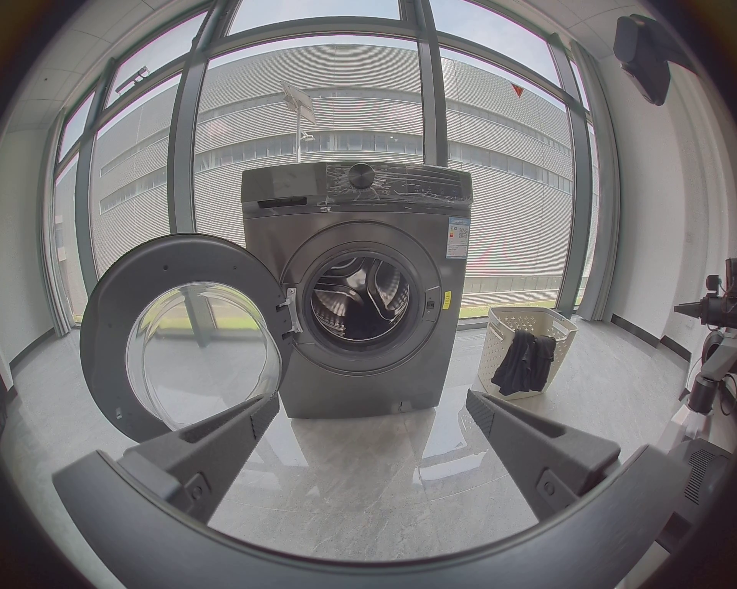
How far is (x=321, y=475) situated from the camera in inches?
18.63

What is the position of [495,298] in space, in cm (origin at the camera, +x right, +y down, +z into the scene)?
(96.8, 3.2, 135.3)

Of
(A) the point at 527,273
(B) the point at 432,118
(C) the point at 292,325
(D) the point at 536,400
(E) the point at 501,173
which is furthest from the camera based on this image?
(A) the point at 527,273

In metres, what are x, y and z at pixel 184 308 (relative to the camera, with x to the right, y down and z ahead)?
(-0.305, 0.024, 0.258)

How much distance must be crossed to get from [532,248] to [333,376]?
164.5 centimetres

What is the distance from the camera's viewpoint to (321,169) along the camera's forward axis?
411 mm

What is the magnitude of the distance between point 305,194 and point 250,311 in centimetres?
28.1

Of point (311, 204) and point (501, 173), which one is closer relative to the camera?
point (311, 204)

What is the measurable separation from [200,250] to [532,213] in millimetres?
1819

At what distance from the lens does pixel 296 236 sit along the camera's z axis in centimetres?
45.3

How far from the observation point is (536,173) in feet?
3.430

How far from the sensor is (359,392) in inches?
24.86

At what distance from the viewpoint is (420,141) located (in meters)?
0.947

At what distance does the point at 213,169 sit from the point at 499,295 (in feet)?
6.907

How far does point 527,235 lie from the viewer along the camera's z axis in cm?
120.6

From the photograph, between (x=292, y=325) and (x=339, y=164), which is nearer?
(x=339, y=164)

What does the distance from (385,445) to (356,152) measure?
4.416ft

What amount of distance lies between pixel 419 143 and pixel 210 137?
1.253 meters

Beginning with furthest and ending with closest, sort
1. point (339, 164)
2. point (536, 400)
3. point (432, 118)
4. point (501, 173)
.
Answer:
point (501, 173) > point (432, 118) > point (536, 400) > point (339, 164)

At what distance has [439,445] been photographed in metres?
0.566

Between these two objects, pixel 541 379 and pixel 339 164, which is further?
pixel 541 379

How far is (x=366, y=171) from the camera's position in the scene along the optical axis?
415mm

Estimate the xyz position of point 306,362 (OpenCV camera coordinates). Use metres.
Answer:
(-0.186, 0.208, 0.572)
